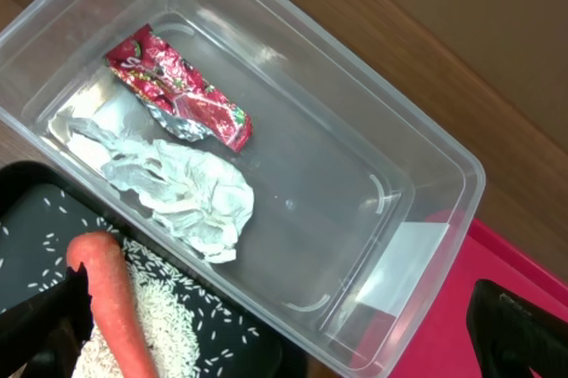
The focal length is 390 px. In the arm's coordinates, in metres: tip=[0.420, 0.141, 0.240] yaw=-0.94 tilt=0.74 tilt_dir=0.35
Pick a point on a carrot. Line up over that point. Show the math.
Carrot: pixel (92, 248)
Spot straight below the gripper: (215, 274)
Offset right in the image ≈ -0.085 m
Offset up in the image ≈ 0.016 m
Image right, in the arm's axes = (cos(yaw), sin(yaw)) = (cos(-0.94), sin(-0.94)) = (0.590, -0.808)
Image up, in the arm's axes = (-sin(yaw), cos(yaw)) = (0.808, 0.590)
Move = offset right × image right + offset up × image up = -0.085 × (0.590, -0.808) + 0.016 × (0.808, 0.590) = (-0.037, 0.078) m
Goal = tip + move = (0.420, 0.141) + (-0.037, 0.078) = (0.383, 0.219) m
Distance to move = √((-0.037)² + 0.078²) = 0.086 m
Already lined up (within 0.02 m)? 0.086 ≥ 0.02, so no
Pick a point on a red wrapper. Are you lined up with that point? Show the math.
Red wrapper: pixel (167, 82)
Spot straight below the gripper: (215, 274)
Offset right in the image ≈ -0.043 m
Offset up in the image ≈ 0.159 m
Image right, in the arm's axes = (cos(yaw), sin(yaw)) = (cos(-0.94), sin(-0.94)) = (0.590, -0.808)
Image up, in the arm's axes = (-sin(yaw), cos(yaw)) = (0.808, 0.590)
Move = offset right × image right + offset up × image up = -0.043 × (0.590, -0.808) + 0.159 × (0.808, 0.590) = (0.103, 0.129) m
Goal = tip + move = (0.420, 0.141) + (0.103, 0.129) = (0.523, 0.270) m
Distance to move = √(0.103² + 0.129²) = 0.165 m
Lined up (within 0.02 m)? 0.165 ≥ 0.02, so no
